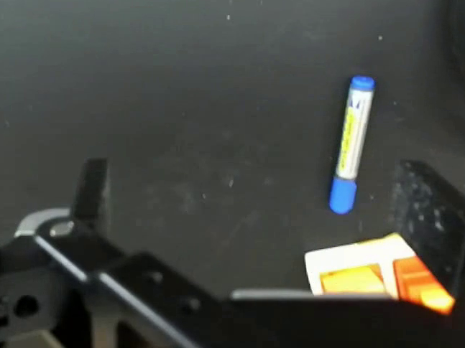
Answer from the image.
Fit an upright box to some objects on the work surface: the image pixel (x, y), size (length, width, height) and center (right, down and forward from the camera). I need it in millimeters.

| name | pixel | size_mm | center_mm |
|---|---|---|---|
| blue and white marker | [342, 196] | [129, 21, 20] | [98, -24, 472] |

